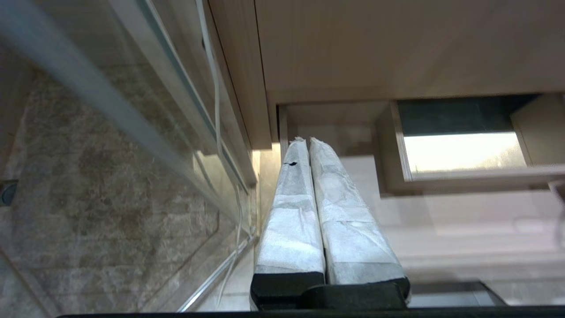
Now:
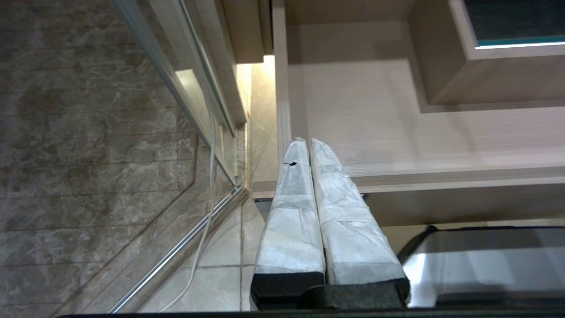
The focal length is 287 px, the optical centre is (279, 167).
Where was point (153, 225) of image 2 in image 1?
[188, 262]
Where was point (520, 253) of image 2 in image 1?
[438, 296]
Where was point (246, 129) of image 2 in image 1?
[257, 187]
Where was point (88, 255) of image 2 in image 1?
[142, 286]
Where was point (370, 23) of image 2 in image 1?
[348, 125]
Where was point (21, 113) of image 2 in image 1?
[81, 171]
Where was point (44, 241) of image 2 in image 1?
[109, 275]
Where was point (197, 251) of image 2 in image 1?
[223, 283]
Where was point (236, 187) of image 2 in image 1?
[251, 235]
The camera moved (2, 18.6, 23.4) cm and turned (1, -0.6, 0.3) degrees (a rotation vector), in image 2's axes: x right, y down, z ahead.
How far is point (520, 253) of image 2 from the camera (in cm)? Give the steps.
Same point in image 1: (438, 296)
Lens distortion: small
With the camera's turn undone = (438, 296) rotated by (-1, 0.6, -0.3) degrees = (444, 302)
Shift in x = 444 - 520 = -76 px
Pixels from centre = 444 - 279 = 165 px
Depth = (focal length * move right - pixels from centre * move ahead) / shift = (287 * 2 - 165 * 23.4) / (-76) = (574 - 3861) / (-76) = -3287 / (-76) = 43.2 cm
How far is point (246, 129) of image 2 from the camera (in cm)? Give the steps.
Same point in image 1: (257, 187)
Lens distortion: small
With the camera's turn undone = (257, 187) rotated by (-1, 0.6, -0.3) degrees = (260, 192)
Shift in y = 192 - 129 = 63 px
Pixels from centre = 192 - 167 = 25 px
Depth = (focal length * move down - pixels from centre * move ahead) / shift = (287 * 18.6 - 25 * 23.4) / 63 = (5338.2 - 585) / 63 = 4753.2 / 63 = 75.4 cm
